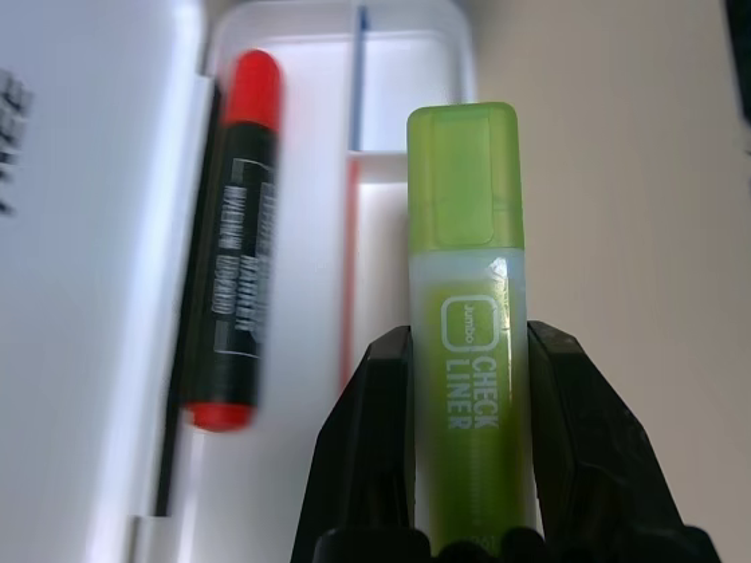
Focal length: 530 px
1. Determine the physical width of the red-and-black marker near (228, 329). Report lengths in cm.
About 1.9 centimetres
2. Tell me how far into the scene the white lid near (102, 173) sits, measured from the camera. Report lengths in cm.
About 14.0 centimetres
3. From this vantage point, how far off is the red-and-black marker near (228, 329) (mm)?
About 143 millimetres
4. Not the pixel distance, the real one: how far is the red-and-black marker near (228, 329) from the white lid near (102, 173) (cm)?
About 5.3 centimetres
